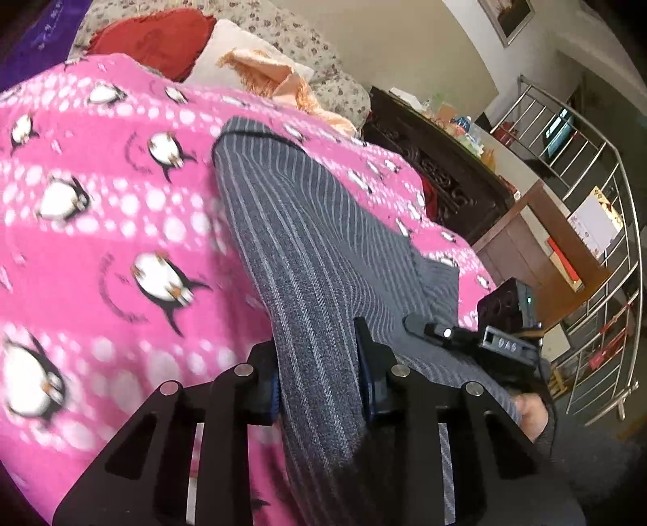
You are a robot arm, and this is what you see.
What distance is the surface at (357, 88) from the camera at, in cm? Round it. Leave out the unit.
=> 89
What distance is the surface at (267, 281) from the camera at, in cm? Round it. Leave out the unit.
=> 11
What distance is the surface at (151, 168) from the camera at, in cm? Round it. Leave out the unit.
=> 17
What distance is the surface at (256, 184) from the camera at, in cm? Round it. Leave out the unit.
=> 16
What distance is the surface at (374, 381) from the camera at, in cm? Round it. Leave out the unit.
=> 8
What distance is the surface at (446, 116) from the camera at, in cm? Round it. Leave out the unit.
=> 116
